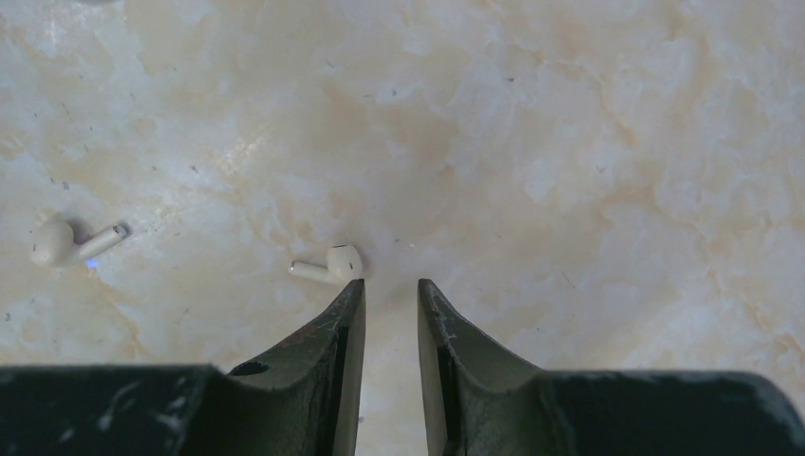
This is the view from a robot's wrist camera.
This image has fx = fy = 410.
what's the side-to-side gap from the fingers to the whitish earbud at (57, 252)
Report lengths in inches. Left: 5.1 in
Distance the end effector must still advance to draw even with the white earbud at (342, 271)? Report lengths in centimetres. 2.8 cm
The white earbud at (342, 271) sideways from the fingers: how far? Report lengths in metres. Left: 0.024 m
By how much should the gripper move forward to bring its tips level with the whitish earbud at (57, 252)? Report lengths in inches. 0.6 in
